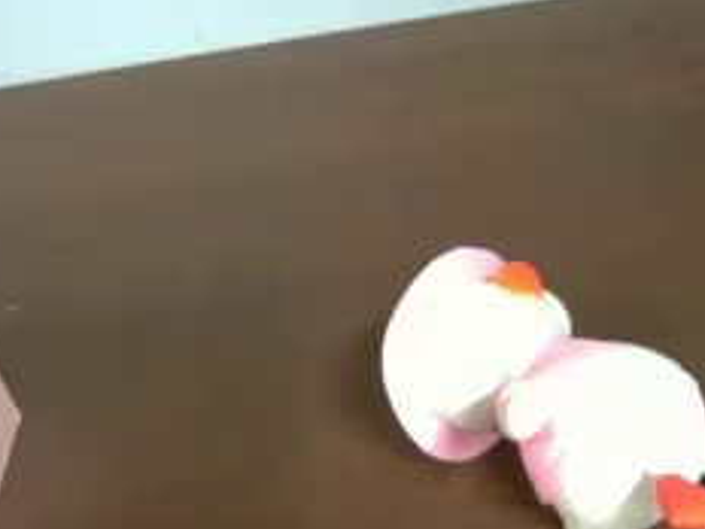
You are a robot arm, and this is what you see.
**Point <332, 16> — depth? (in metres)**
0.611 m

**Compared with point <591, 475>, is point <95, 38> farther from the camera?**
yes

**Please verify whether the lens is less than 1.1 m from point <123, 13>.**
yes

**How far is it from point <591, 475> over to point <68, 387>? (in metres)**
0.210 m

